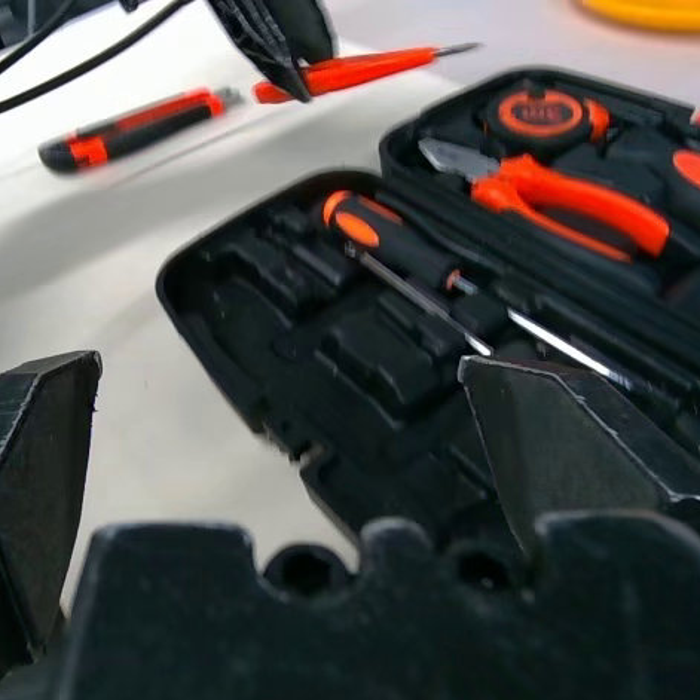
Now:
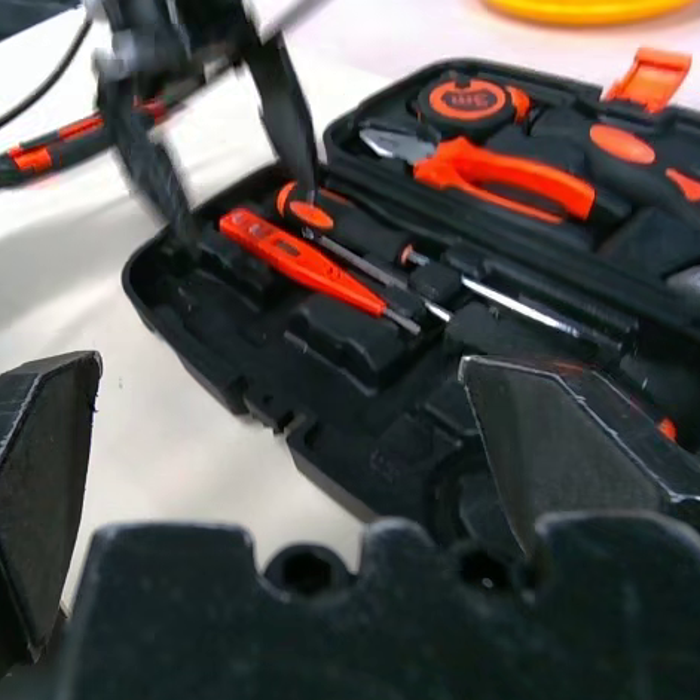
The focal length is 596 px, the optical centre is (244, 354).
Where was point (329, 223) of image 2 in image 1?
[374, 240]
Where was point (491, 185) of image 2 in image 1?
[553, 210]
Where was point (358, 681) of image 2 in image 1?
on the gripper
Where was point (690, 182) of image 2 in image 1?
out of view
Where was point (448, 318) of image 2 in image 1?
[487, 353]
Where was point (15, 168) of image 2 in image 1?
[70, 157]
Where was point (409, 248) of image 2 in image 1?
[456, 274]
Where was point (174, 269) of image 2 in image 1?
[211, 275]
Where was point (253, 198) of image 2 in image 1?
[299, 206]
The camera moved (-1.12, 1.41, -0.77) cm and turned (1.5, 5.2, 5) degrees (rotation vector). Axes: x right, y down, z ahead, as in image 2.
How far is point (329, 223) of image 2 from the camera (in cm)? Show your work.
Match in image 1: (374, 240)
Lens distortion: small
Without the rotation = (374, 240) rotated by (-1.5, -5.2, -5) degrees = (308, 249)
Parallax in y = 249 - 223 = 26 px
Pixels from centre = 249 - 354 = -105 px
Depth = (focal length * move down - pixels from centre * move ahead) / parallax = (596 * 1.41 - (-105) * (-0.77)) / 26 = (840.36 - 80.85) / 26 = 759.51 / 26 = 29.2 cm
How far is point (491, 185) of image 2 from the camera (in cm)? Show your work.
Match in image 1: (553, 210)
Lens distortion: small
Without the rotation = (553, 210) rotated by (-1.5, -5.2, -5) degrees = (473, 209)
Parallax in y = 209 - 185 = 24 px
Pixels from centre = 209 - 354 = -145 px
Depth = (focal length * move down - pixels from centre * move ahead) / parallax = (596 * 1.41 - (-145) * (-0.77)) / 24 = (840.36 - 111.65) / 24 = 728.71 / 24 = 30.4 cm
